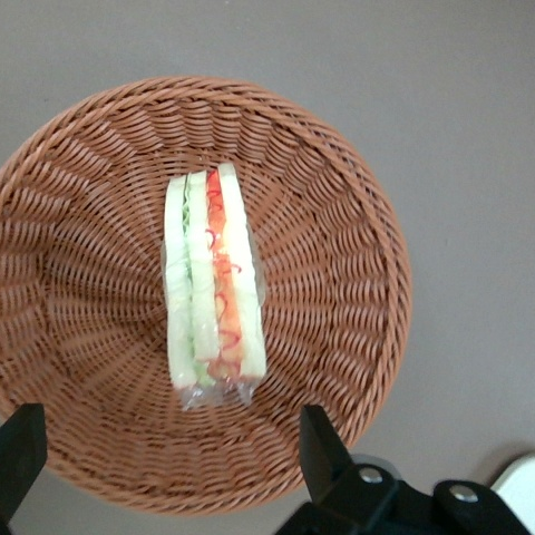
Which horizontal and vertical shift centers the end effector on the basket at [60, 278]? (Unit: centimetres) left by 9.6, up by 2.2
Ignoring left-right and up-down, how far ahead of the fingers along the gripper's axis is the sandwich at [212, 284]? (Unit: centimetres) 6.2
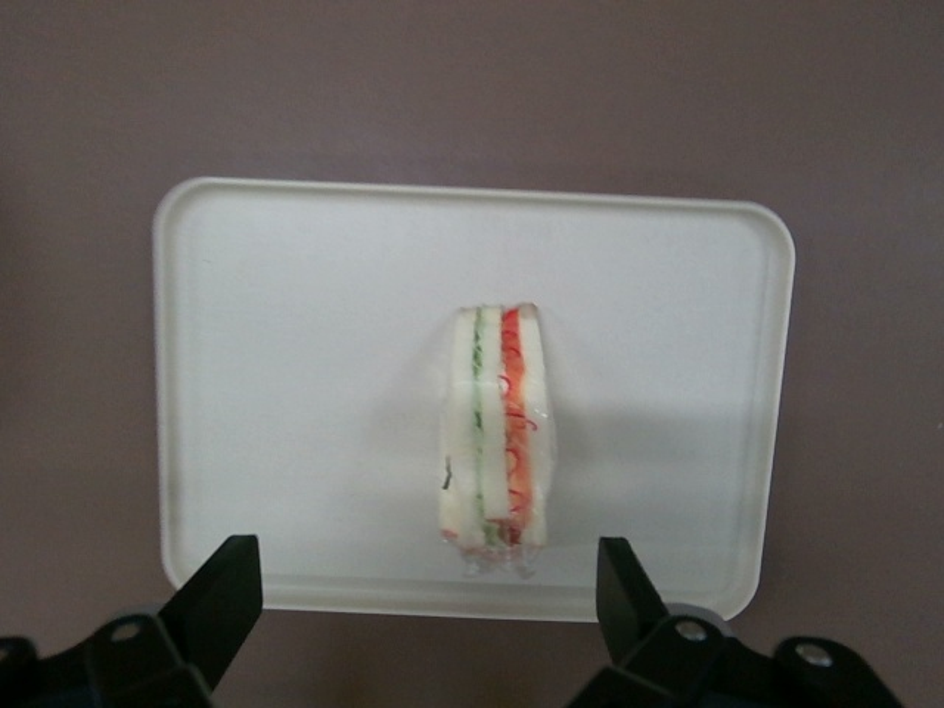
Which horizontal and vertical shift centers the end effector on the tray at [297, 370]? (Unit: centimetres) left by 9.7, up by 1.5
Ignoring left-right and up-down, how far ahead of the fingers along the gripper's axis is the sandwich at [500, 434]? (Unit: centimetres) 12.4
